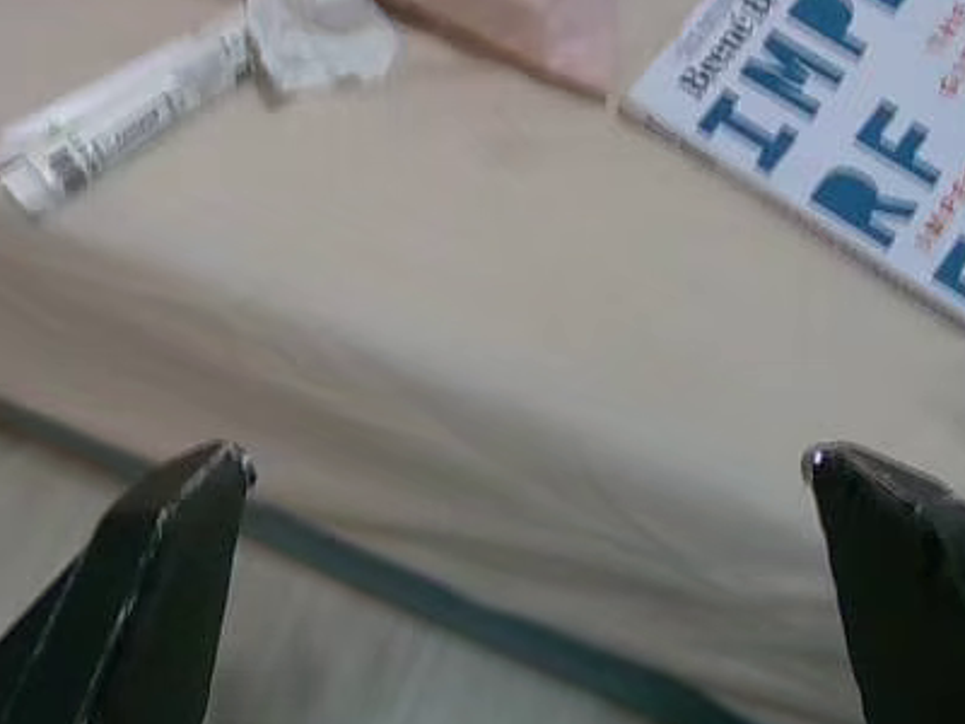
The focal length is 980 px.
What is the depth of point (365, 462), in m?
0.440
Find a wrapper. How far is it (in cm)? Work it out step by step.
Pixel: (184, 76)
Endpoints: (108, 75), (148, 146)
Span in the image = √((148 − 108)² + (146 − 75)²) = 81 px
Actual span ≈ 3.7 cm
Depth = focal length × actual span ÷ span in the image = 980 × 3.7 ÷ 81 = 44.8 cm
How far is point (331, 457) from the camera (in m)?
0.449
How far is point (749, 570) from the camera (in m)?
0.396
